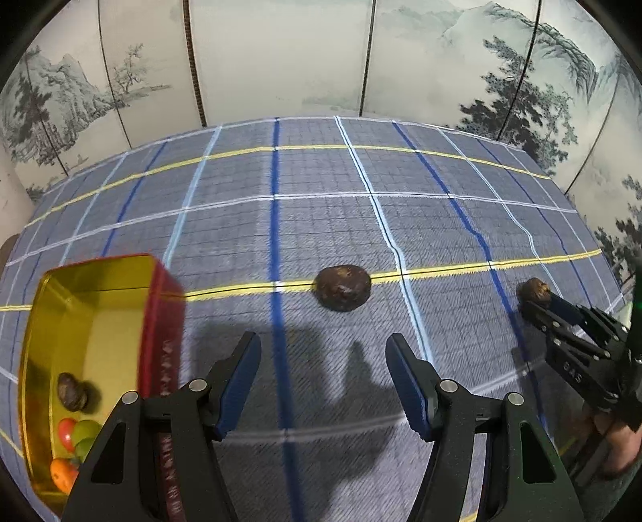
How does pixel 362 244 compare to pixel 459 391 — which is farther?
pixel 362 244

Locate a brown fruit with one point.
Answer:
(72, 392)

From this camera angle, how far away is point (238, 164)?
0.924ft

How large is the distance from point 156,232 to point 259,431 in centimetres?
21.4

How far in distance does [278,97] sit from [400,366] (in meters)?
0.759

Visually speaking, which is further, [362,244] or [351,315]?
[362,244]

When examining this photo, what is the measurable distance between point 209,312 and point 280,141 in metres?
0.265

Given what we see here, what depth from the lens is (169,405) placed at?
64mm

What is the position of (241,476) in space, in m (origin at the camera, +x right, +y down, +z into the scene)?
(-0.051, 0.130, 0.111)

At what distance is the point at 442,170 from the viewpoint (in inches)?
11.83

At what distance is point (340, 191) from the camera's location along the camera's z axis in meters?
0.256

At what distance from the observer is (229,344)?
16.1 cm

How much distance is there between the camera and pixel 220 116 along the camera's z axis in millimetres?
601

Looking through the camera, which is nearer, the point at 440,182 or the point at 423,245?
the point at 423,245

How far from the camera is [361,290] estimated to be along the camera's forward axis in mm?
160

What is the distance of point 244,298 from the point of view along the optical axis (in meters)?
0.182

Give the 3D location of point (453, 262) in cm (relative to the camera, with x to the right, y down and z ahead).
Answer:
(12.4, -0.8, 20.8)

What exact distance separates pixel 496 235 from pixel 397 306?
0.556ft
